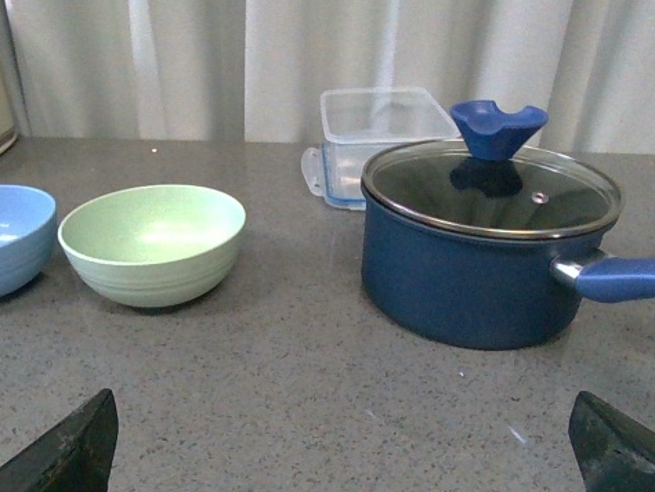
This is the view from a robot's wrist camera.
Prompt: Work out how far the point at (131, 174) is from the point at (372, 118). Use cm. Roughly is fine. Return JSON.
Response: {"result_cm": 32}

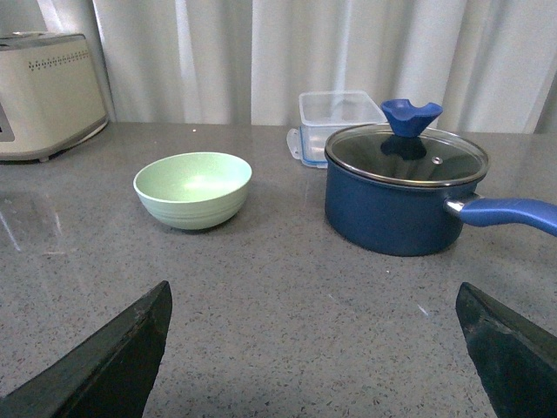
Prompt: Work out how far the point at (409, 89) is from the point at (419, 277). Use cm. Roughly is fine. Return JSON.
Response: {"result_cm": 49}

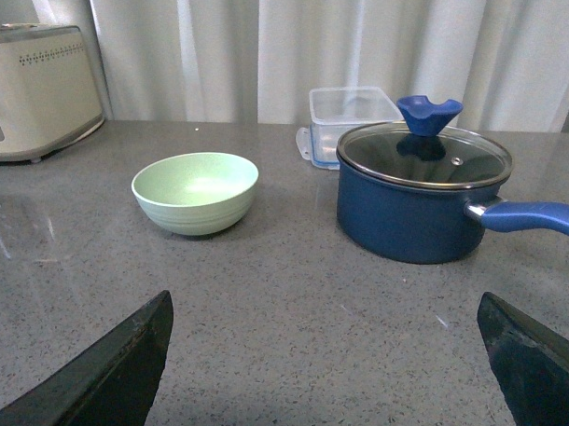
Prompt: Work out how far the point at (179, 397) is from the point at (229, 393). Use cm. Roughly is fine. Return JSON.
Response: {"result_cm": 3}

